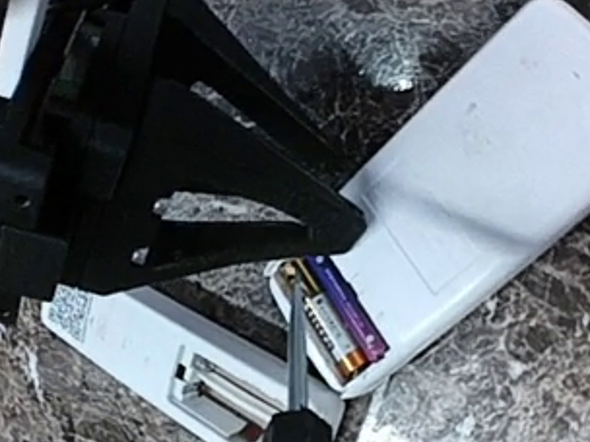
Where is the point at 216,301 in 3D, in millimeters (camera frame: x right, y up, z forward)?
(-30, -31, 253)

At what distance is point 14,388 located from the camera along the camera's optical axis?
1.097ft

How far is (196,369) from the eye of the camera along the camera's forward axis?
0.236 metres

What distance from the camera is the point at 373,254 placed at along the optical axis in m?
0.197

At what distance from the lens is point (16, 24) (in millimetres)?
126

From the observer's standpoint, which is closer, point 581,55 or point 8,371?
point 581,55

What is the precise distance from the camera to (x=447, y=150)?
0.598ft

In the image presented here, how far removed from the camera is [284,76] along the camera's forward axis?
24.1 cm

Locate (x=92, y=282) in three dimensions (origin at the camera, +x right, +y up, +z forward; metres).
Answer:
(-0.056, -0.016, 0.177)

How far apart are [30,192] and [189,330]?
0.388 ft

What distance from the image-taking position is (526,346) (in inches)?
7.30

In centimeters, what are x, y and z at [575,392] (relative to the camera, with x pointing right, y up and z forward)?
(8.1, -4.8, 17.6)

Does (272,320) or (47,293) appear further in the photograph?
(272,320)

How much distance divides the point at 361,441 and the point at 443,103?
4.45 inches

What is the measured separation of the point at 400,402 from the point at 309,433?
104mm

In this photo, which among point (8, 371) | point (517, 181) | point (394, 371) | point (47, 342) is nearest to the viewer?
point (517, 181)

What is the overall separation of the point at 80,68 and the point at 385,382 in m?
0.135

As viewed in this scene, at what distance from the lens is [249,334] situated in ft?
0.799

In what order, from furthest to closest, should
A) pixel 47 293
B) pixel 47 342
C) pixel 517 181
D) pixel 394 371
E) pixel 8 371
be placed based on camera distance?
pixel 8 371 > pixel 47 342 > pixel 394 371 > pixel 517 181 > pixel 47 293

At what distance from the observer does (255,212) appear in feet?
0.813

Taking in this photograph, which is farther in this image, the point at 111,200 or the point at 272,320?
the point at 272,320

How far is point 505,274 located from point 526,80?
0.174 ft

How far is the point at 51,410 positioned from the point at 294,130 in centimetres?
21.1
